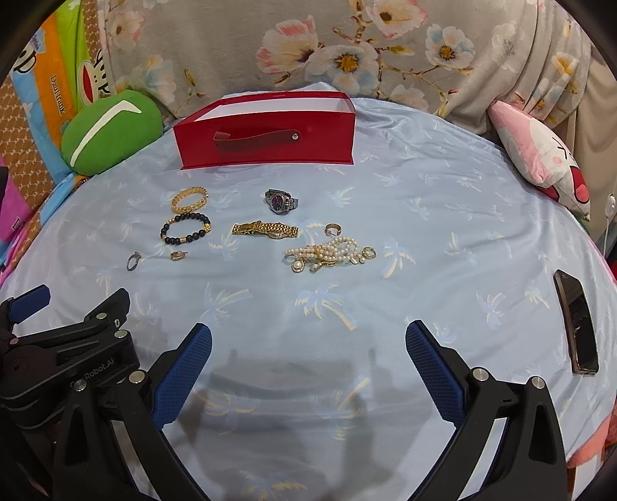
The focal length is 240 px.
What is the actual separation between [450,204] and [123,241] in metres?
0.476

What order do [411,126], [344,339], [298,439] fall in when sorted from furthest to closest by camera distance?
[411,126], [344,339], [298,439]

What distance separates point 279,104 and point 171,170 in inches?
11.84

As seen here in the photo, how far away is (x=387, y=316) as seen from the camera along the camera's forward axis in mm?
189

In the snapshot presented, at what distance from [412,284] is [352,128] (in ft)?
0.878

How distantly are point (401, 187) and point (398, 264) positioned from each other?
16.1 cm

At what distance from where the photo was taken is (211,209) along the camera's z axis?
11.65 inches

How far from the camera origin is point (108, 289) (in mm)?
204

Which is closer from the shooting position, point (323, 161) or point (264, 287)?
point (264, 287)

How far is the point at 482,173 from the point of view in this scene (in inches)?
16.16

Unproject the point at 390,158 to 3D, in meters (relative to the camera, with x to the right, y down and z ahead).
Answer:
(0.150, -0.189, 0.403)

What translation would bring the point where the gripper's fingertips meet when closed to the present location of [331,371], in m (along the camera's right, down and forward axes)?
(0.014, 0.045, 0.030)

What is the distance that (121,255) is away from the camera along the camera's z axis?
9.44 inches

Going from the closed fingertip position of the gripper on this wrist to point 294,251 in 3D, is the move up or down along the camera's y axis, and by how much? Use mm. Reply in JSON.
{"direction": "up", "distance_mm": 44}

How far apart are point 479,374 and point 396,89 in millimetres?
783

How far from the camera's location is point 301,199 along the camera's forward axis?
1.005 feet

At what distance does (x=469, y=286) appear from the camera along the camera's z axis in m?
0.208

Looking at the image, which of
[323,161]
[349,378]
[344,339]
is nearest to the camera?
[349,378]

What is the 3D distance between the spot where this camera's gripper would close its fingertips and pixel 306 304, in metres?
0.070

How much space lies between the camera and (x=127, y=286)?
0.681 feet

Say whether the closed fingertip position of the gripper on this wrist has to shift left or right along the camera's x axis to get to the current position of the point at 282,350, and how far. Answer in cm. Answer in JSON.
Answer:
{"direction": "left", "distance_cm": 2.2}

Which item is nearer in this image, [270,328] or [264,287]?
[270,328]

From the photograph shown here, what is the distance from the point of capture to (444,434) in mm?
116

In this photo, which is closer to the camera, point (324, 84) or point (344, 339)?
point (344, 339)

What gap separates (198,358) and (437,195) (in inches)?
14.39

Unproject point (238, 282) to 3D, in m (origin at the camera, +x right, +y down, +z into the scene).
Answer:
(-0.066, 0.022, 0.215)

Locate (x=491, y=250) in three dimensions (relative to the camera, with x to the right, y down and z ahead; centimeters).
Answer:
(23.3, -1.1, 24.3)
